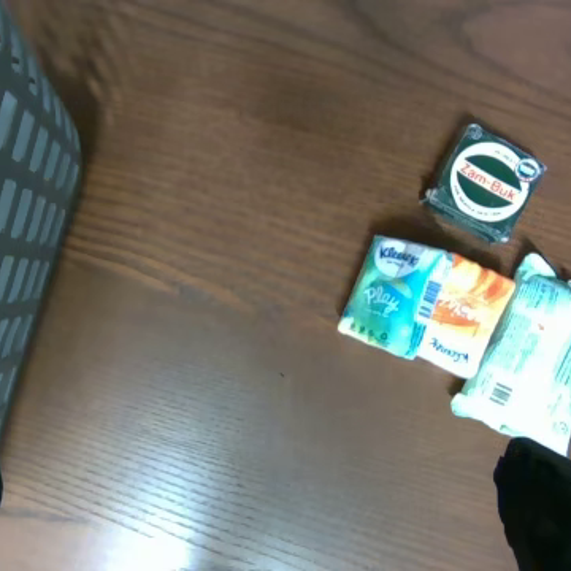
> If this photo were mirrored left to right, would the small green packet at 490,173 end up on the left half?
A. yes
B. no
A
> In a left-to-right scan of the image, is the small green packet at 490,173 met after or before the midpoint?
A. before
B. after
B
